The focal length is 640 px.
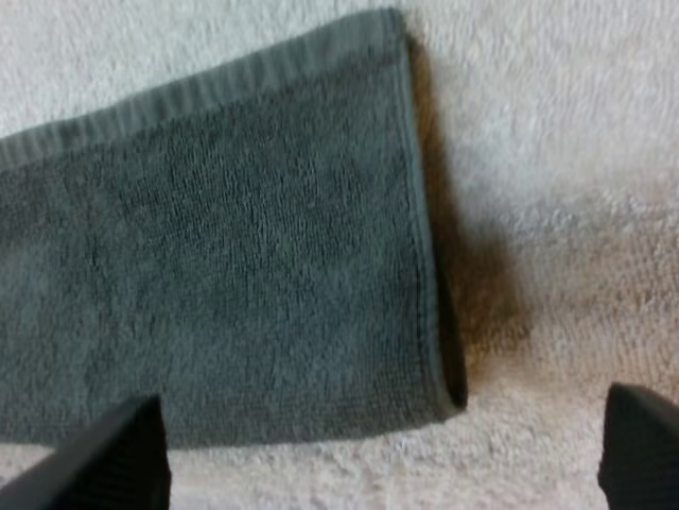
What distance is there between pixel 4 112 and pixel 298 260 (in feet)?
0.595

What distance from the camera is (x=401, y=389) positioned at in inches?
8.37

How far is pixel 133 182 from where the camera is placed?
265 mm

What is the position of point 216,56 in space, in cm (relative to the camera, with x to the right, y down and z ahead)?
(-5.2, -8.2, 25.8)

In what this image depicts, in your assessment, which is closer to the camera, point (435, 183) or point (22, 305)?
point (435, 183)

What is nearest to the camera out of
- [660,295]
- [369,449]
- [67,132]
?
[660,295]

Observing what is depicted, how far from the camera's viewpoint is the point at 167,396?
10.20 inches

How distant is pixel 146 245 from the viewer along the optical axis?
266 mm

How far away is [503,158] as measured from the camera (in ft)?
0.689

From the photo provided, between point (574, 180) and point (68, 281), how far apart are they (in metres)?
0.213

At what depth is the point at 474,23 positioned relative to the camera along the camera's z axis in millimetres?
212

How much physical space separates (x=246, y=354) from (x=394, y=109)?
0.340 ft

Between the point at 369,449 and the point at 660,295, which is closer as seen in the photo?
the point at 660,295

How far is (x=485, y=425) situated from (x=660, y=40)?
5.12 inches

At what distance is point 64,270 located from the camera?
0.939 ft

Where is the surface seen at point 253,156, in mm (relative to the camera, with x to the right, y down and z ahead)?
(-35, -40, 240)

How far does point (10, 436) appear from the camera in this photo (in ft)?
1.010

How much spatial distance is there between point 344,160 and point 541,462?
119mm

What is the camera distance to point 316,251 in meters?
0.229

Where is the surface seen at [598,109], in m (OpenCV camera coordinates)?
(0.076, -0.047, 0.197)

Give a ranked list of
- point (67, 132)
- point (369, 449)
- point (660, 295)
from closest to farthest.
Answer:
point (660, 295) < point (369, 449) < point (67, 132)

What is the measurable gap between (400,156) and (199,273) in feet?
0.309

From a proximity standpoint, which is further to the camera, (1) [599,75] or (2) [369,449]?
(2) [369,449]
